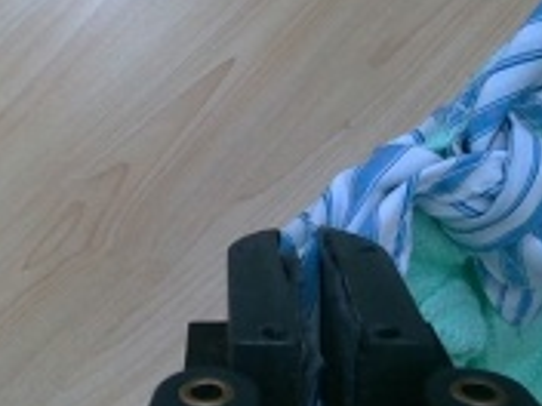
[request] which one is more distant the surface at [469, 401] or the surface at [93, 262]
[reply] The farther one is the surface at [93, 262].
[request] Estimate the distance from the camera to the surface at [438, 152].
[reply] The surface at [438, 152] sits about 10.5 cm away.
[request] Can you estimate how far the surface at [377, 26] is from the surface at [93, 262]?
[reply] Close to 17.0 cm.
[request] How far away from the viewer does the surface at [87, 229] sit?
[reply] Somewhere near 26.8 cm.
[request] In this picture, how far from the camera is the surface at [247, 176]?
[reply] 28.0 cm or so.
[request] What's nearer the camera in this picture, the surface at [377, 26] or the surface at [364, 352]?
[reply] The surface at [364, 352], by the look of it.
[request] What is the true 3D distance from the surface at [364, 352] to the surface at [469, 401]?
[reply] Looks like 1.2 cm.
